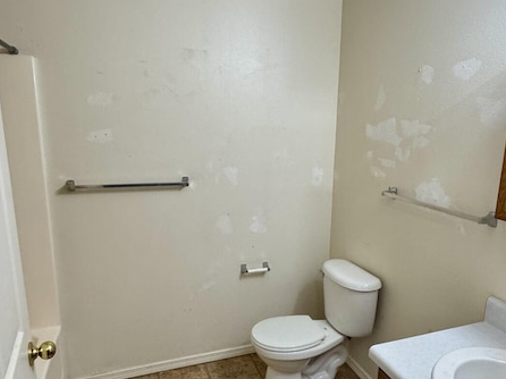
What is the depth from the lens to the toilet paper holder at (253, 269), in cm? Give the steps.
Opposite edges: (239, 271), (270, 268)
Physical span across the line of sight ≈ 19.5 cm
Span in the image = √((270 - 239)² + (271 - 268)²) = 31 px
Focal length ≈ 390 px
Depth = focal length × physical span / span in the image = 390 × 19.5 / 31 = 245.3 cm
